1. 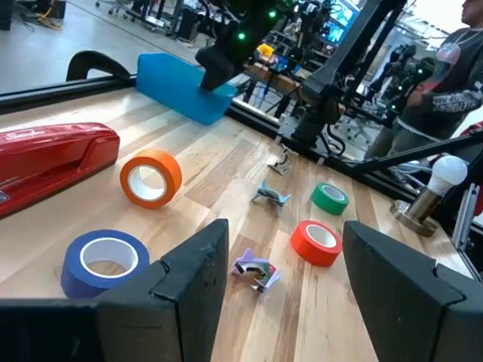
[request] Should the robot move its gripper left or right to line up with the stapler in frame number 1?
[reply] Left
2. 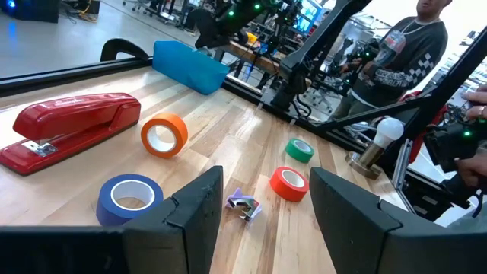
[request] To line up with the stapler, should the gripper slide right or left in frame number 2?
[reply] Left
